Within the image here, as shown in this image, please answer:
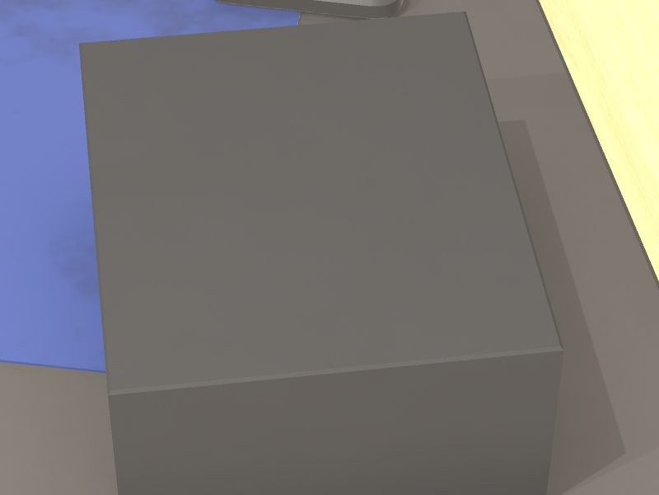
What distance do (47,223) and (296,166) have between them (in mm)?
105

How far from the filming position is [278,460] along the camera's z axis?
536 millimetres

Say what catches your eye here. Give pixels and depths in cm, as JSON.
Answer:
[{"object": "box", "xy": [315, 266], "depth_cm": 54.0}]

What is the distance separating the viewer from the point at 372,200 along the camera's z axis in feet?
1.829

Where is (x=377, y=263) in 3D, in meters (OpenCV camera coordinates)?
(0.012, 0.004, 0.541)

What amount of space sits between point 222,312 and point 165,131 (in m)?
0.070

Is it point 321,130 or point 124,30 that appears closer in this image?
point 321,130

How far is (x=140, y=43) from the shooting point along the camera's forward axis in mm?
603

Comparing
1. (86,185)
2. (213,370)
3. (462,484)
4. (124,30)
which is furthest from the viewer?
(124,30)

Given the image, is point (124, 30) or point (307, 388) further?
point (124, 30)

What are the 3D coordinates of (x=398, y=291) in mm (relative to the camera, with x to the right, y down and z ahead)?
(17, 11, 534)

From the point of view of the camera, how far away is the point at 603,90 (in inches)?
83.46

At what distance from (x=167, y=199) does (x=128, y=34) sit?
0.157 meters

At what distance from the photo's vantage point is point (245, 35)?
606 millimetres

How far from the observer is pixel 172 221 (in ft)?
1.809

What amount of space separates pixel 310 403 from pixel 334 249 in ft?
0.146

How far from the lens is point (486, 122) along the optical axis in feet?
1.901

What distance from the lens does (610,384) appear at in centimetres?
59.4
